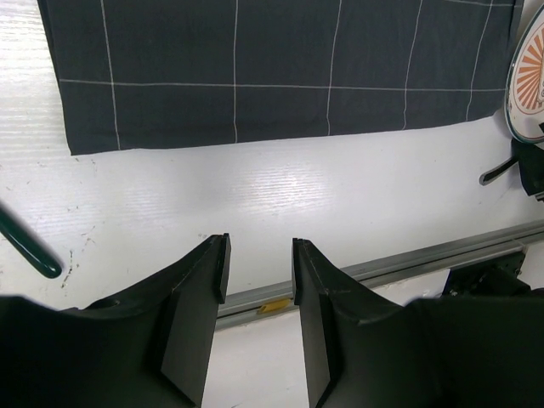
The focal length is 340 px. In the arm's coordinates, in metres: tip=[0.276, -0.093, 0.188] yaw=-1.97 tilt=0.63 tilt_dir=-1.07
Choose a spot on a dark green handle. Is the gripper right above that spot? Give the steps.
Dark green handle: pixel (12, 229)
Where the gripper would land: (184, 154)
Gap right in the image: about -0.142 m
Gap up in the image: about -0.047 m
Image right, in the arm's axes = (cos(yaw), sin(yaw)) = (cos(-1.97), sin(-1.97)) = (-0.389, -0.921)
Image up, in the arm's axes = (-sin(yaw), cos(yaw)) = (0.921, -0.389)
Move = gap right * image right + gap up * image up = -0.142 * (-0.389, -0.921) + (-0.047) * (0.921, -0.389) = (0.012, 0.149) m
Target = tip + move = (0.276, -0.093) + (0.012, 0.149) = (0.288, 0.056) m
Distance to move = sqrt(0.012^2 + 0.149^2) = 0.149 m
Lined up (within 0.02 m)? 0.149 >= 0.02, so no
